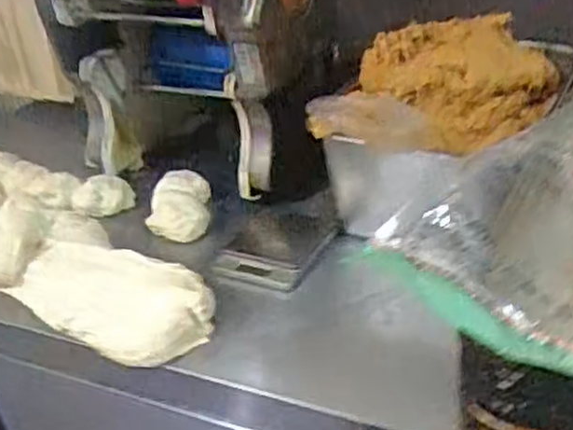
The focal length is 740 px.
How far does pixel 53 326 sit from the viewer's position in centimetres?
81.2

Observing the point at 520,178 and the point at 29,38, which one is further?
the point at 29,38

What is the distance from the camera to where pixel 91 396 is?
0.843m

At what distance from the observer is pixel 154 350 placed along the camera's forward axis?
0.744 m

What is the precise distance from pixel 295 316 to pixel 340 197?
0.190 metres

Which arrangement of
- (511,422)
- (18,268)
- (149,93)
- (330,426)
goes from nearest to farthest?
(511,422) → (330,426) → (18,268) → (149,93)

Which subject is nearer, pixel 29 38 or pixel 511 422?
pixel 511 422

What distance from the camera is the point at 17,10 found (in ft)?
3.398

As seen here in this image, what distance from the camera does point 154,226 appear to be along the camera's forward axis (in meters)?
0.948

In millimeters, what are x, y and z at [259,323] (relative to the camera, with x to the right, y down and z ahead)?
(-29, 120, 827)

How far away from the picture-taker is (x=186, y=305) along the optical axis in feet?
2.517

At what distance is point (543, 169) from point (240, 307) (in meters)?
0.462

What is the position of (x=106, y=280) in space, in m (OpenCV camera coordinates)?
(-0.189, 0.069, 0.809)

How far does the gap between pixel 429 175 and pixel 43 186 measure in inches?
20.55

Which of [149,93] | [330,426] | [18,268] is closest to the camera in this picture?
[330,426]

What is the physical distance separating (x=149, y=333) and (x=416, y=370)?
34.2 cm

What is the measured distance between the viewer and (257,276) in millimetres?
850

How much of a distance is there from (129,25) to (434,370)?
1.892ft

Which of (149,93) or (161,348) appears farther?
(149,93)

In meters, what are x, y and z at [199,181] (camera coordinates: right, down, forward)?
(-0.112, -0.044, 0.985)

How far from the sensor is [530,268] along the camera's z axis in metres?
0.463

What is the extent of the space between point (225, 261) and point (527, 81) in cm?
41.7

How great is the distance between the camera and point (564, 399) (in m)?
0.410
